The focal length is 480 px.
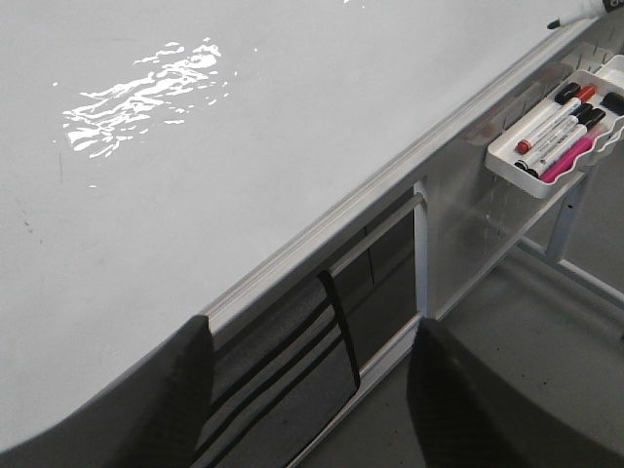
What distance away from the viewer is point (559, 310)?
3.797 ft

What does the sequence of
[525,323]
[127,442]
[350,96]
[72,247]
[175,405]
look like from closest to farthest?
[127,442], [175,405], [72,247], [350,96], [525,323]

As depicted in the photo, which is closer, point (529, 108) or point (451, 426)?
point (451, 426)

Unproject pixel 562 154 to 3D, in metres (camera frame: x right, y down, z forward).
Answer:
(0.285, -0.069, 0.554)

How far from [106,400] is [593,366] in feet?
4.006

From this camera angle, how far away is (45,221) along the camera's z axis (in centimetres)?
27.6

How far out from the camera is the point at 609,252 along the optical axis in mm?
1223

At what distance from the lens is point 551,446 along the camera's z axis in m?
0.067

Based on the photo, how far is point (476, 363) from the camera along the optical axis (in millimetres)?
91

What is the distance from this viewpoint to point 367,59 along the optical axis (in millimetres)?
364

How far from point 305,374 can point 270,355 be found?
0.082 metres

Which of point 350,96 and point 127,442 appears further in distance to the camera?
point 350,96

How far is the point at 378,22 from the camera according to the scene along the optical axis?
365 mm

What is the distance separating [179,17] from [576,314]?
1.157 m

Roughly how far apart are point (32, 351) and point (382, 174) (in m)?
0.263

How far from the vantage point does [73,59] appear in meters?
0.276

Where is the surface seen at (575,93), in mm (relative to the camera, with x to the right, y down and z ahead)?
(331, -153, 611)
